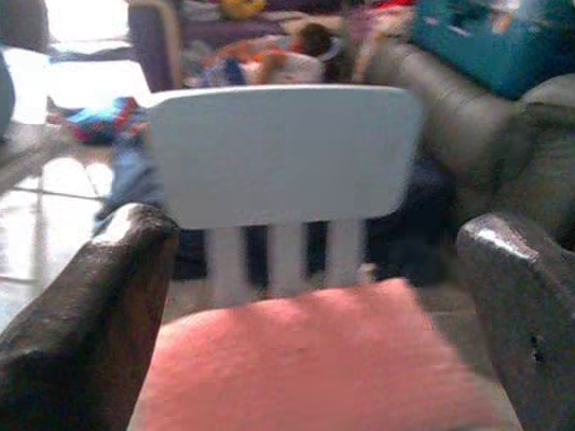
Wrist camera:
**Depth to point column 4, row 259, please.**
About 104.7 cm.

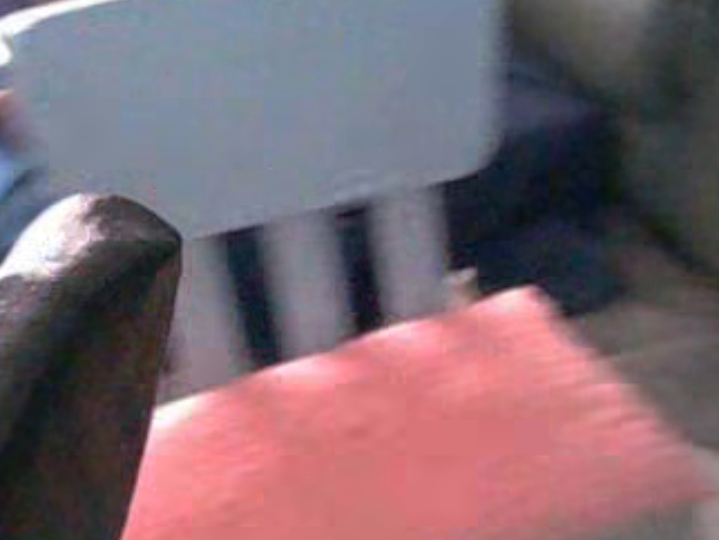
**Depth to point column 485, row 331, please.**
About 70.6 cm.

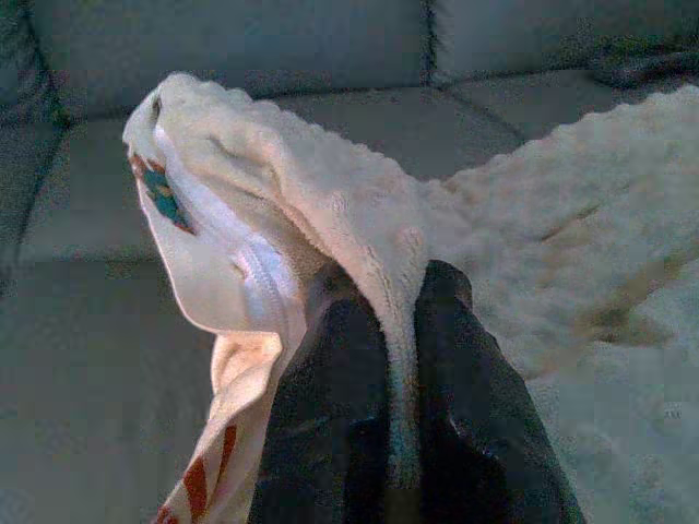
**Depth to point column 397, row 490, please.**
About 6.3 cm.

